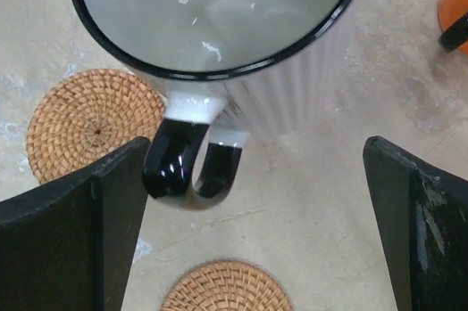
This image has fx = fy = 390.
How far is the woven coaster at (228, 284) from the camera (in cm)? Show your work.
Actual size ≈ 7.4 cm
Edges: (174, 286), (279, 286)
Size in pixels = 279 − 174 = 105 px
Depth = focal length × actual size ÷ size in pixels = 390 × 7.4 ÷ 105 = 27.5 cm
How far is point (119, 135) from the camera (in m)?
0.296
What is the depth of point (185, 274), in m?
0.275
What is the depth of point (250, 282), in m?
0.271
